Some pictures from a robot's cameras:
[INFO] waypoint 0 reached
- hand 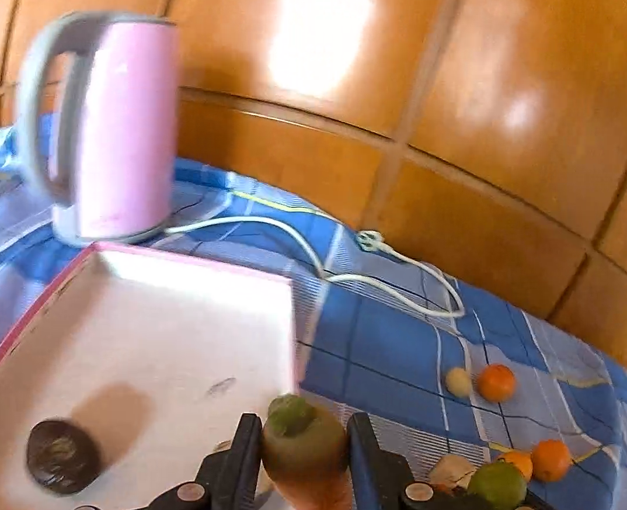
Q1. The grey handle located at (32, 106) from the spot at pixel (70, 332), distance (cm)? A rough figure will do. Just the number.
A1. 19

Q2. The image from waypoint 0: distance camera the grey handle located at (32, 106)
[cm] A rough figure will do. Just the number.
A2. 20

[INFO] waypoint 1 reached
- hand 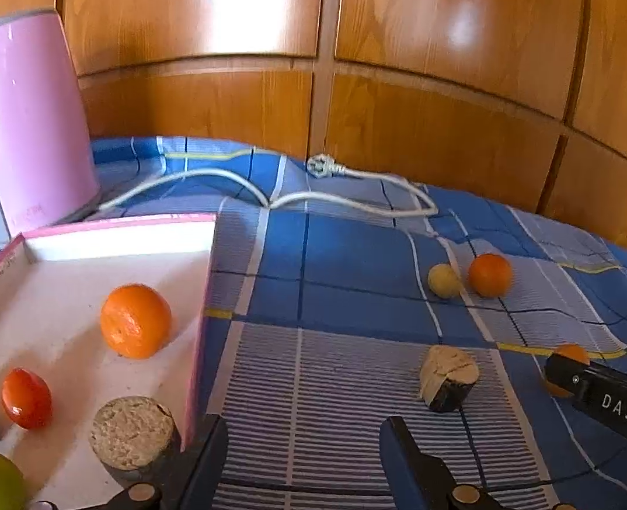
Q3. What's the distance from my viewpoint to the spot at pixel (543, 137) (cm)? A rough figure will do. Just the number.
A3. 47

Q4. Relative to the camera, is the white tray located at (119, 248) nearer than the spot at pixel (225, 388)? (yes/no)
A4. No

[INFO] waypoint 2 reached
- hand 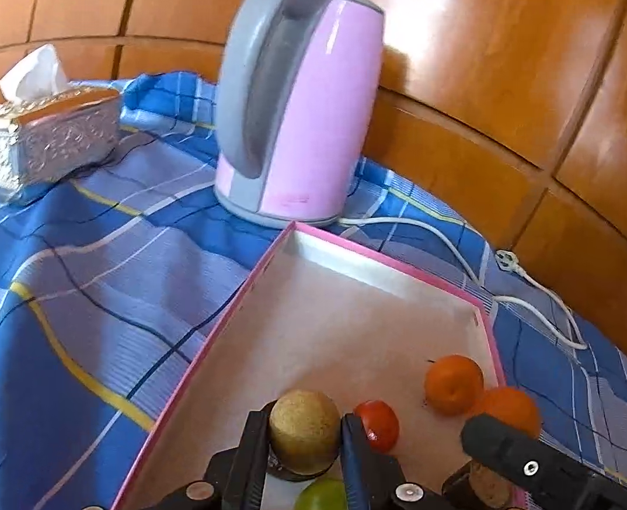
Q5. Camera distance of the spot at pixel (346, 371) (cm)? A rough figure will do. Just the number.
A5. 22

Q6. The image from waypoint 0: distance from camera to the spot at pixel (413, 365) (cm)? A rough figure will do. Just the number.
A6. 32

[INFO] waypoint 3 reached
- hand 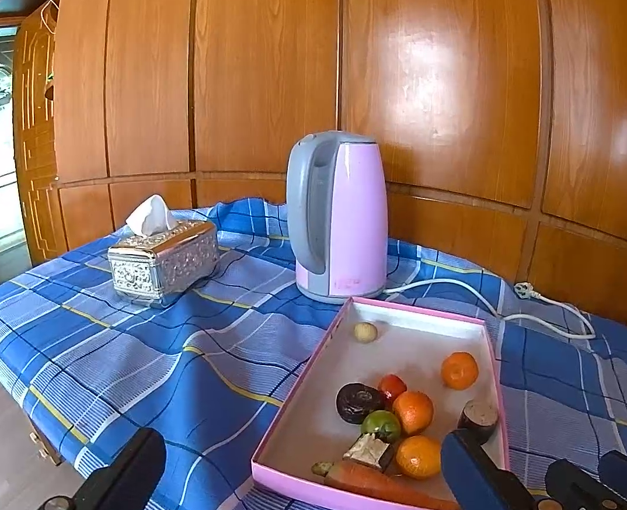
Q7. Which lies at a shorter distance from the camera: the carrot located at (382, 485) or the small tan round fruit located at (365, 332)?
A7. carrot

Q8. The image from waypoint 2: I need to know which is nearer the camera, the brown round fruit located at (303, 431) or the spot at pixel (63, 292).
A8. brown round fruit located at (303, 431)

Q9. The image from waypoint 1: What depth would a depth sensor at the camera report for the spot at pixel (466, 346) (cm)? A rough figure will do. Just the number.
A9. 22

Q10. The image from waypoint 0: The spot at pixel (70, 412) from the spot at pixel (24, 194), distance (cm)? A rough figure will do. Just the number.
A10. 40

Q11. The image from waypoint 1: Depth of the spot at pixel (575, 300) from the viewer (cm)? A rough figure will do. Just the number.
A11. 30

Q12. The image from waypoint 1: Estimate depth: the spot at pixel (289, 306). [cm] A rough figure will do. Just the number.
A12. 23

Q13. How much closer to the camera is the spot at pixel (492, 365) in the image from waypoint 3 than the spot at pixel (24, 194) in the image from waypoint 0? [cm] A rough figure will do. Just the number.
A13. 5

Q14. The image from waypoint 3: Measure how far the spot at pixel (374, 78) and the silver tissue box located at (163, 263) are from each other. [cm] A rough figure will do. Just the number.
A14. 51

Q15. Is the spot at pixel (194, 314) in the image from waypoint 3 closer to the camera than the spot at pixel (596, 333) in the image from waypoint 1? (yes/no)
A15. No

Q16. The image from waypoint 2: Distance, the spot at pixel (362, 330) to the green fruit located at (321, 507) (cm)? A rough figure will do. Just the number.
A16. 15

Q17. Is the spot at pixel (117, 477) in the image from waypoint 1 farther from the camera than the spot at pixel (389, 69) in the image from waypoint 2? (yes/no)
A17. No

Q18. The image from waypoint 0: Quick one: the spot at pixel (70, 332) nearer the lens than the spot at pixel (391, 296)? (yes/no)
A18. Yes

